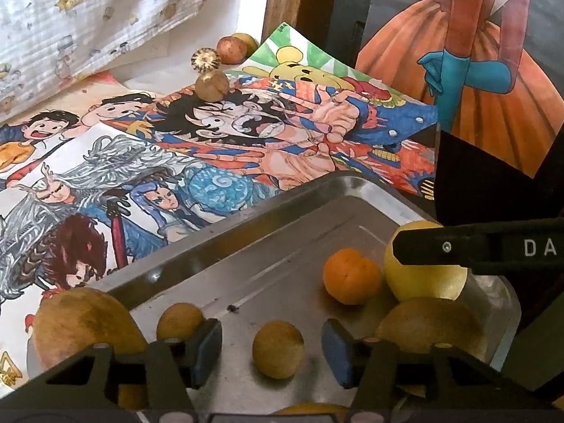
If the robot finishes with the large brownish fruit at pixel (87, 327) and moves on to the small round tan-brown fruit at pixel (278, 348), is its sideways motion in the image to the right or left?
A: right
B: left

A: right

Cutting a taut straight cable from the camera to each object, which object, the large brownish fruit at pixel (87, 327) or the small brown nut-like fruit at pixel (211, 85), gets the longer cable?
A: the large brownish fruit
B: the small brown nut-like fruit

B: the small brown nut-like fruit

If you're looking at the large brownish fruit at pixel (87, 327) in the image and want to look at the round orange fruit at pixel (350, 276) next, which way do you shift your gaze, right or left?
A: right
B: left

A: right

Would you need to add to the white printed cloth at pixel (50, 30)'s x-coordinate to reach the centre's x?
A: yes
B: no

A: yes

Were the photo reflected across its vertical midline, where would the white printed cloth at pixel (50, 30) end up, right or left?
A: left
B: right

B: right

